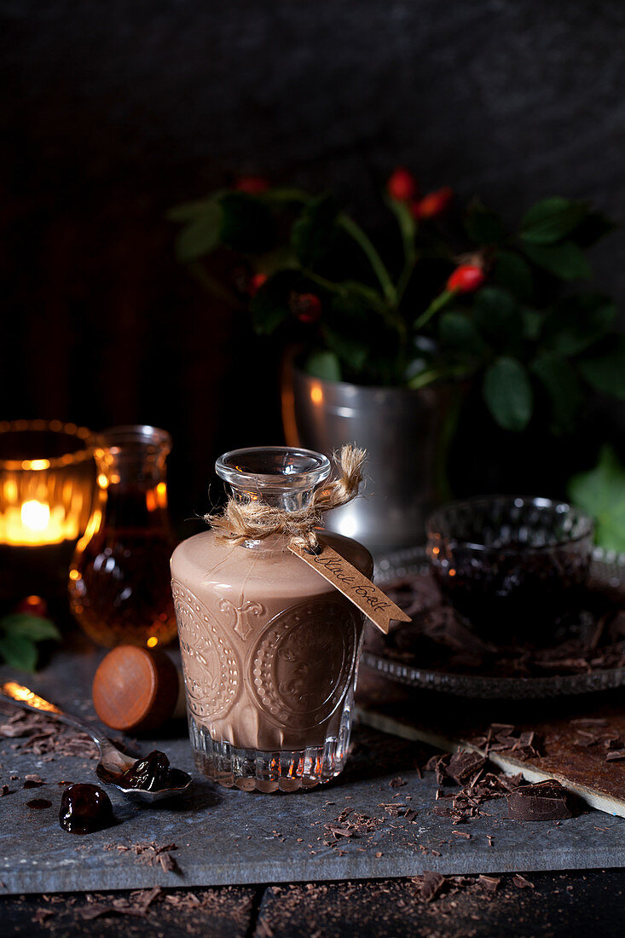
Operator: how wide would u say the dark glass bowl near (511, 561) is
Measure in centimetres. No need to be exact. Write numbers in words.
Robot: Eight centimetres
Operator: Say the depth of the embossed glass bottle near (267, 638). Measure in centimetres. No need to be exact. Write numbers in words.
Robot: Sixty-one centimetres
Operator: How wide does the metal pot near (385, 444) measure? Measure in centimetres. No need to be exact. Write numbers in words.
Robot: Twelve centimetres
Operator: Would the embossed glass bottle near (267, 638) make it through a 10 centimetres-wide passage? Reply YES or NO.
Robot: YES
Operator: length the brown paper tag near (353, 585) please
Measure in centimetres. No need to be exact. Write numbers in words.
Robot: Six centimetres
